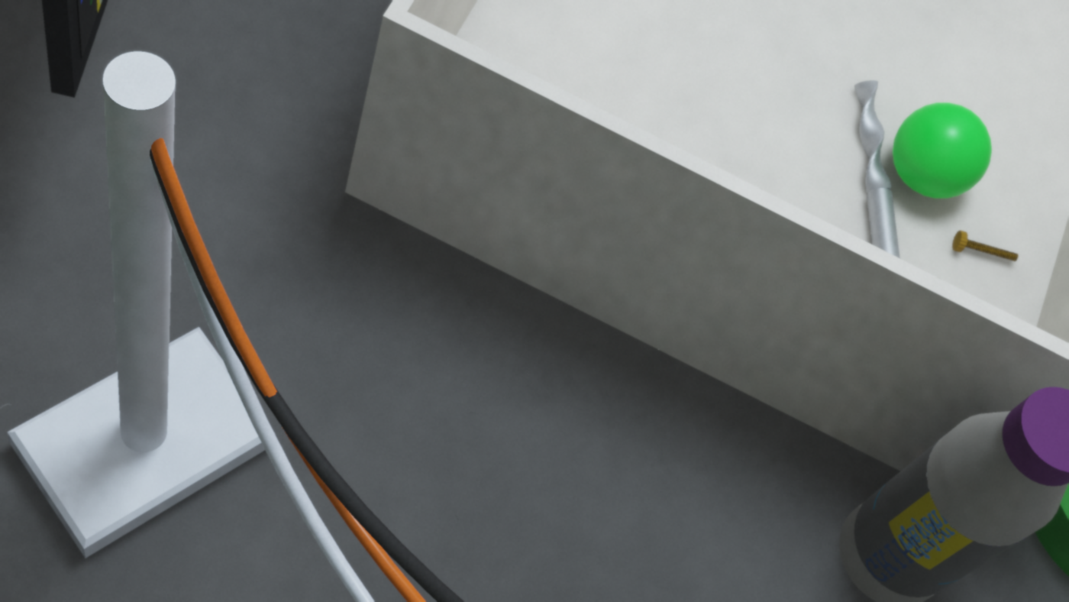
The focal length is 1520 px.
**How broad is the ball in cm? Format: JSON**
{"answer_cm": 4.2}

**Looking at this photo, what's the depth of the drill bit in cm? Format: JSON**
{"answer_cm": 68.2}

